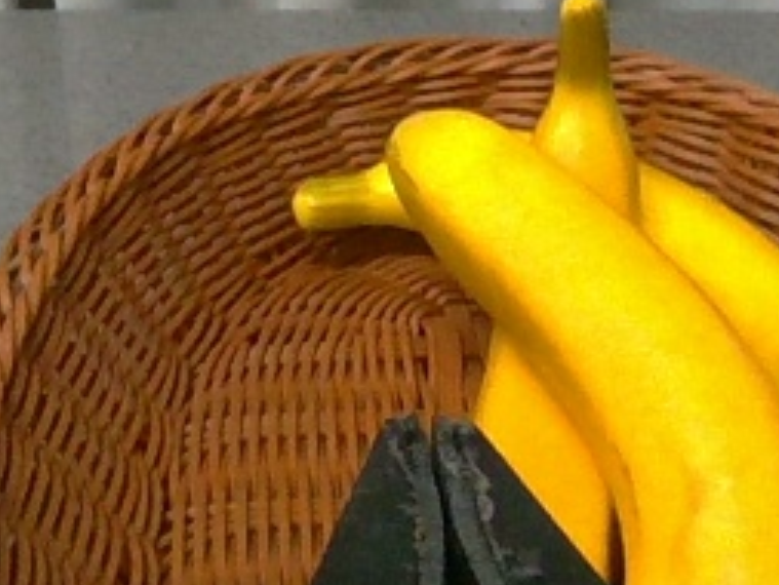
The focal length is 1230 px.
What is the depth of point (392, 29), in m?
0.605
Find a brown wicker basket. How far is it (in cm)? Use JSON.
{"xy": [177, 374], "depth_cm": 34.3}
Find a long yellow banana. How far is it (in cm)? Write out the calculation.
Pixel: (718, 488)
Opposite edges: (595, 458), (756, 367)
Span in pixels = sqrt((756 - 595)^2 + (458 - 367)^2) = 185 px
Physical span: about 3.7 cm
Depth = focal length * physical span / span in pixels = 1230 * 3.7 / 185 = 24.6 cm
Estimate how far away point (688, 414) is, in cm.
23.7
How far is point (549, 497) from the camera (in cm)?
25.6
